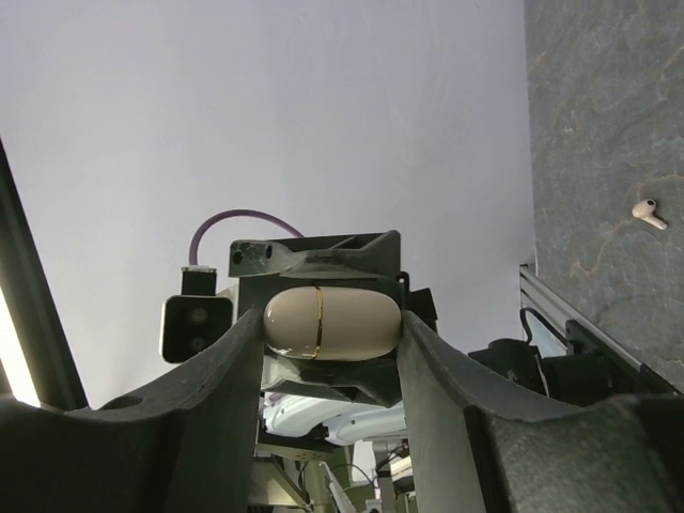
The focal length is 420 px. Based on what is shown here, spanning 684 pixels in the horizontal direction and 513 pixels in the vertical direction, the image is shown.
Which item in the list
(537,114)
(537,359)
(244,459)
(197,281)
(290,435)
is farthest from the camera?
(537,114)

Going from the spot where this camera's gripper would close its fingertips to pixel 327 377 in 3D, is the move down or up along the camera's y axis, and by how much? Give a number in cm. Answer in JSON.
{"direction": "down", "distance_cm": 2.2}

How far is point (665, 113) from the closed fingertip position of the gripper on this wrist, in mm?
342

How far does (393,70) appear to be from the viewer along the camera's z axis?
689 millimetres

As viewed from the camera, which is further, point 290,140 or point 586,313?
point 290,140

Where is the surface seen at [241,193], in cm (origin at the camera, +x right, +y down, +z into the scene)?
(-18.0, -11.5, 76.1)

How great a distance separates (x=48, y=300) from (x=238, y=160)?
19.56 inches

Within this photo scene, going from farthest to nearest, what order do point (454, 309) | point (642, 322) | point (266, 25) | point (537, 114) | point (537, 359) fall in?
point (454, 309), point (266, 25), point (537, 114), point (537, 359), point (642, 322)

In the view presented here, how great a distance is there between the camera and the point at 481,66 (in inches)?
26.58

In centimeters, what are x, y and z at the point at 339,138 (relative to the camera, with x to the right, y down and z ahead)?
(-0.1, -20.6, 72.3)

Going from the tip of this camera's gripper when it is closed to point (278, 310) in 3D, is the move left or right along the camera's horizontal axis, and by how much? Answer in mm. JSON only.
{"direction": "left", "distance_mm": 18}

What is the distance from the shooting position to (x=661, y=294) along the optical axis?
0.359m

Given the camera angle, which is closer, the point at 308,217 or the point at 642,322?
the point at 642,322

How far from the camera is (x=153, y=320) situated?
0.842 metres

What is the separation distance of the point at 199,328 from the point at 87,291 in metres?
0.715

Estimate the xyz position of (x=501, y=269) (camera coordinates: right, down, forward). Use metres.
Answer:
(0.293, 0.023, 0.754)

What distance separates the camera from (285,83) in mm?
709

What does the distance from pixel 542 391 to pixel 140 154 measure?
73.9 cm

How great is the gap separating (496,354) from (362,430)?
175 mm

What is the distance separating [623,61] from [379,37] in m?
0.404

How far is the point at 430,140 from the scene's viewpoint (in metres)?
0.710

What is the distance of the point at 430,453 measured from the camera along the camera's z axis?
0.288ft

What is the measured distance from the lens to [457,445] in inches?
2.68

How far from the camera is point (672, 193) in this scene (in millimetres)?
330

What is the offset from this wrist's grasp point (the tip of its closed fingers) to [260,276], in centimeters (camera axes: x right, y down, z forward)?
(-4.0, -1.1, 7.2)

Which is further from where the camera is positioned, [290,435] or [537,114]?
[537,114]

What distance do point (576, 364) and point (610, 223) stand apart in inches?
6.06
